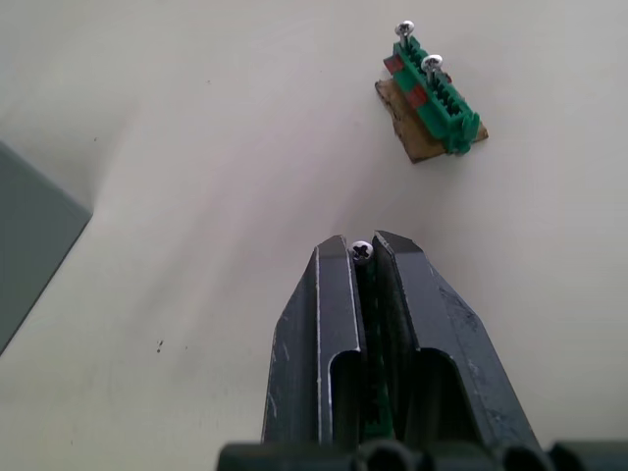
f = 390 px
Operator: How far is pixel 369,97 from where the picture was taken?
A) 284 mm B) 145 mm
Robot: B
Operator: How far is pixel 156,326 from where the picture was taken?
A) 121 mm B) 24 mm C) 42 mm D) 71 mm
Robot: A
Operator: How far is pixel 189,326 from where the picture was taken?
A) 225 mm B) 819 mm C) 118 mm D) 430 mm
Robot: C
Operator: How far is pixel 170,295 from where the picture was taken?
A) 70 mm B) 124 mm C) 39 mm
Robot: B
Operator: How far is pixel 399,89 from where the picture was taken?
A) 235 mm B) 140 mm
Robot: B
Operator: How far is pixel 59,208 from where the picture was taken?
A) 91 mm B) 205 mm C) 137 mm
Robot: C
